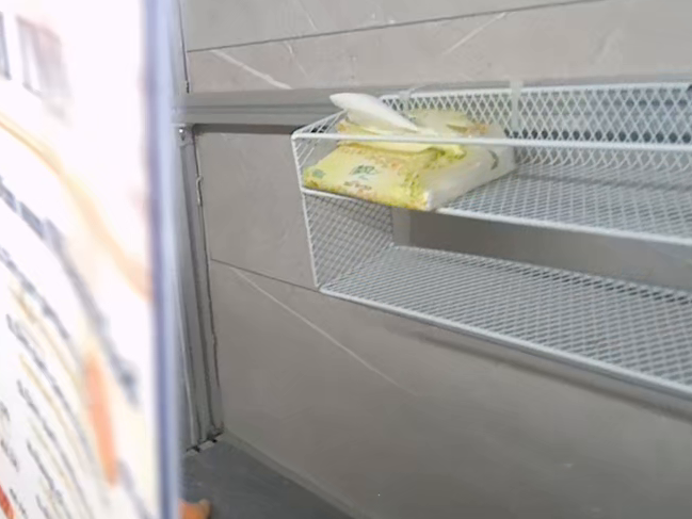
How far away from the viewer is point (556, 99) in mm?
551

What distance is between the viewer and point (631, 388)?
0.60 m

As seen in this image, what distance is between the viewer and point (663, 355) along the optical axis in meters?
0.48

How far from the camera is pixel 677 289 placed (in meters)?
0.56

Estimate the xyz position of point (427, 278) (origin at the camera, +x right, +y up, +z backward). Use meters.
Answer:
(0.056, -0.015, -0.611)

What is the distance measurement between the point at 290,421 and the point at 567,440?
0.35 metres

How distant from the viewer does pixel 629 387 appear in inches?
23.68

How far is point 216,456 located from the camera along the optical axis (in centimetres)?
92.0

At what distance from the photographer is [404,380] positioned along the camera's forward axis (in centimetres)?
74.9

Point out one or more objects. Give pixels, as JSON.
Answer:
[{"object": "held menu", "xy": [41, 262]}]

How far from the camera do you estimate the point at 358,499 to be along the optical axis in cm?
83.1

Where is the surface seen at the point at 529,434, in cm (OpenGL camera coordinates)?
(14.3, -13.9, -66.5)

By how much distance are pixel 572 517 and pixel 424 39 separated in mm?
386

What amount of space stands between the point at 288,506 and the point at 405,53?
0.47 metres
